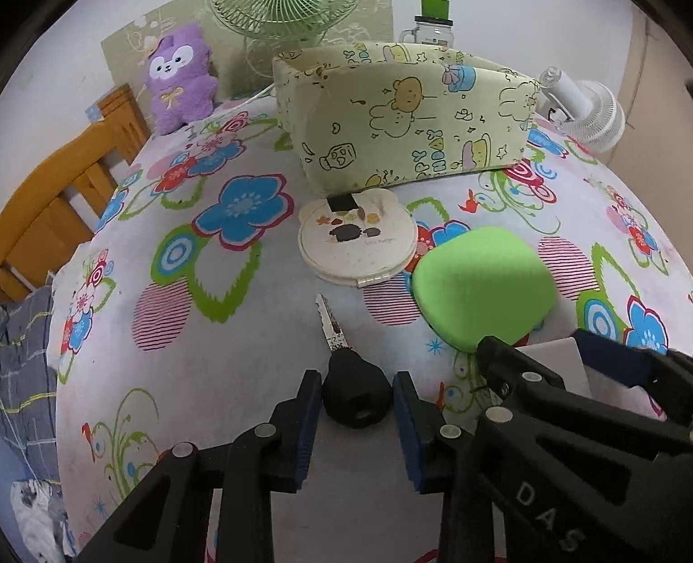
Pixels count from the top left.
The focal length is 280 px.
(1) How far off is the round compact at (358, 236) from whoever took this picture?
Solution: 16.4 cm
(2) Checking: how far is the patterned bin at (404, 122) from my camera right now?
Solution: 15.5 cm
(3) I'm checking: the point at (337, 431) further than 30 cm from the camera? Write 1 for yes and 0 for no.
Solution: 0
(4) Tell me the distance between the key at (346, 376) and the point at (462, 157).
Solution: 18.2 cm
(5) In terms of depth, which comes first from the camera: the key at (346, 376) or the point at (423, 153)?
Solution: the key at (346, 376)
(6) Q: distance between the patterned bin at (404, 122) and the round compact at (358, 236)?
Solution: 8.2 cm
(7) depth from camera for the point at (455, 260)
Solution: 15.3 cm
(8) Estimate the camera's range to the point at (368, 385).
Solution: 11.5 cm
